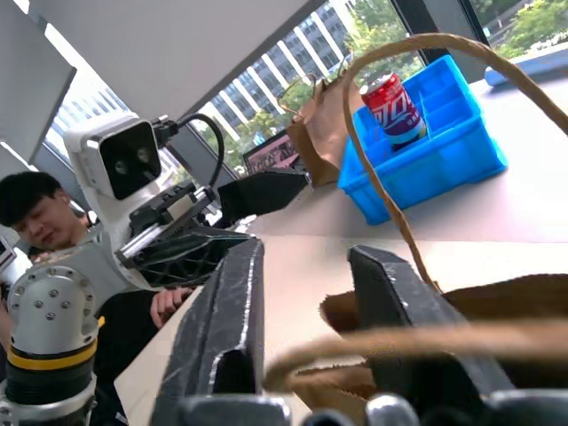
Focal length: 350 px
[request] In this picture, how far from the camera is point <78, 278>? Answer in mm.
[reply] 250 mm.
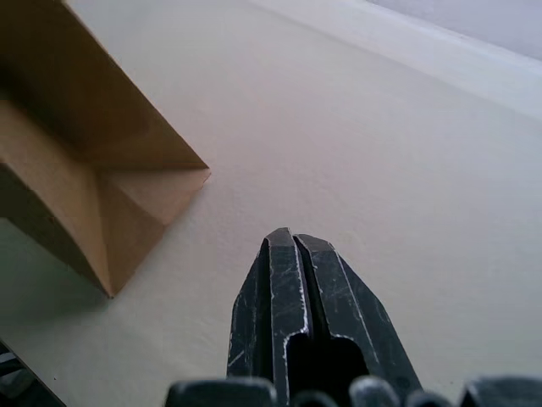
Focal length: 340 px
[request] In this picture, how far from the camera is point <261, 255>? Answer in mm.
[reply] 78 mm.
